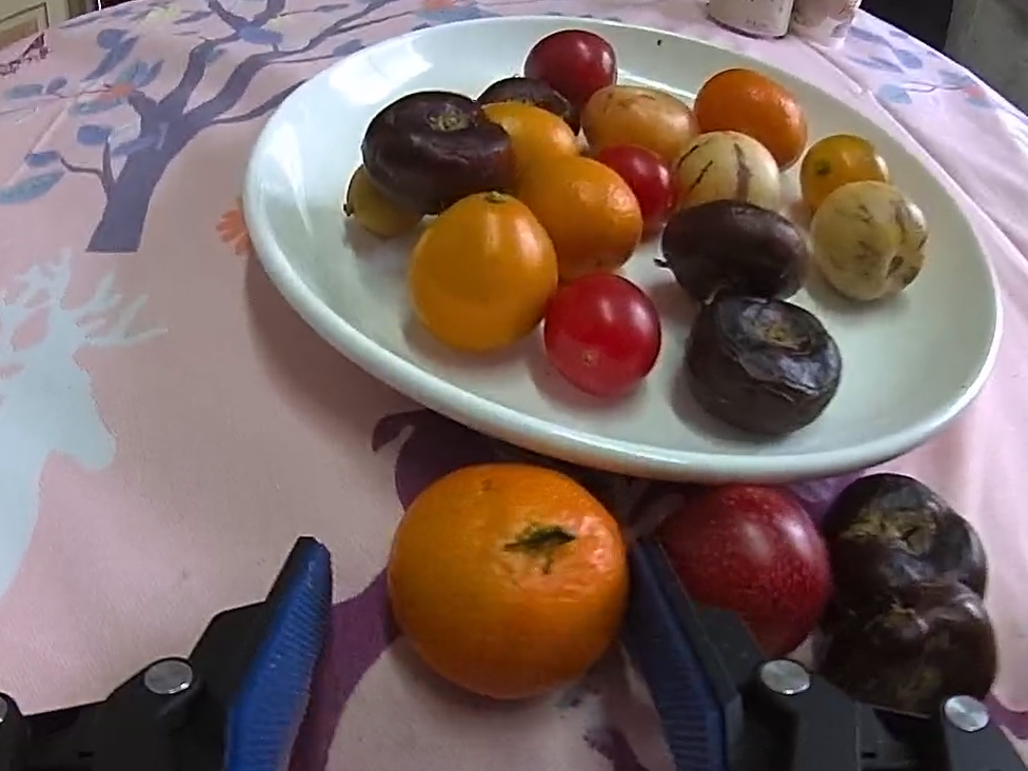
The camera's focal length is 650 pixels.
Input: Quick check: width of the loose orange? Measure in meters.
Output: 0.042
Input: Distance from the loose orange at (507, 578) to the worktop at (62, 436)? Measure in meters.
Output: 0.132
Input: Is it the red plum-like fruit or the worktop that's closer to the camera?
Output: red plum-like fruit
